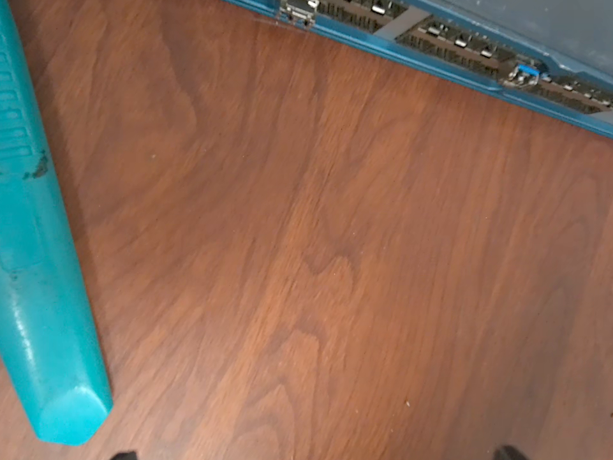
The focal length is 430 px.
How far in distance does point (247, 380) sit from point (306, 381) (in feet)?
0.082

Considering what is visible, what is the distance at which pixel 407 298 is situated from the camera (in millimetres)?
196

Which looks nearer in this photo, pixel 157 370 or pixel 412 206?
pixel 157 370

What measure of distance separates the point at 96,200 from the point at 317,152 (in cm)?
8.4

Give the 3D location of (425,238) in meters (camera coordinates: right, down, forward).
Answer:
(0.056, 0.004, 0.199)

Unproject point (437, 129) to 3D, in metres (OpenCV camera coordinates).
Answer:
(0.061, -0.044, 0.199)

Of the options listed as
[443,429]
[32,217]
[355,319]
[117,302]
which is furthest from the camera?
[443,429]

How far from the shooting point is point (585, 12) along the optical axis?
17.1 centimetres

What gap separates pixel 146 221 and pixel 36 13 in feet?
0.230

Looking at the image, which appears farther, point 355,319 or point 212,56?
point 355,319

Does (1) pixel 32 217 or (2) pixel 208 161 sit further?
(2) pixel 208 161

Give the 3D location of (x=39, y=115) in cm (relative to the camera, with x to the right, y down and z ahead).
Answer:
(-8.1, -3.3, 13.2)

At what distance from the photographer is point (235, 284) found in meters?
0.166

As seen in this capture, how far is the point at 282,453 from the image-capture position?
177 millimetres

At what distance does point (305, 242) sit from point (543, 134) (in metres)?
0.145

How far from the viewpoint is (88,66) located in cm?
14.4

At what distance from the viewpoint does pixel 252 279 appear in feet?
0.553

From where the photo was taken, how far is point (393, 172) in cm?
19.1

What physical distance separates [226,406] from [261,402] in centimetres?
1.4

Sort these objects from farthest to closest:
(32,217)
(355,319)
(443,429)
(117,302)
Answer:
(443,429) > (355,319) > (117,302) > (32,217)

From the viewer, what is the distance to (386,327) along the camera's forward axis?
0.193m

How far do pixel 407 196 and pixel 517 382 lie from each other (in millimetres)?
115

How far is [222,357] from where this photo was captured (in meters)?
0.166
